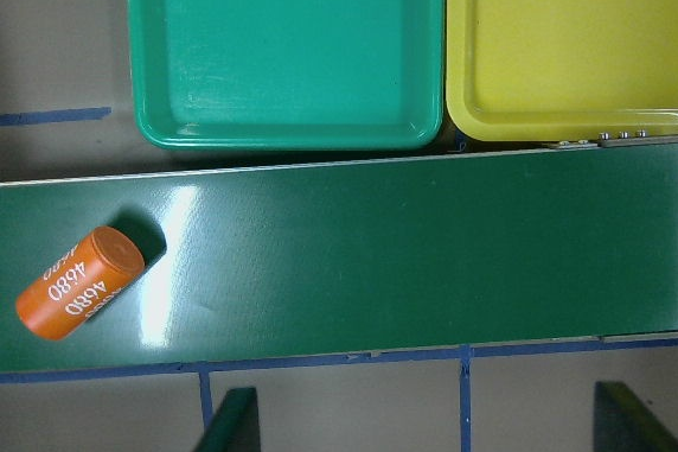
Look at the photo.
### Fingertips: closer than 60 centimeters to the orange cylinder at (103, 262)?
yes

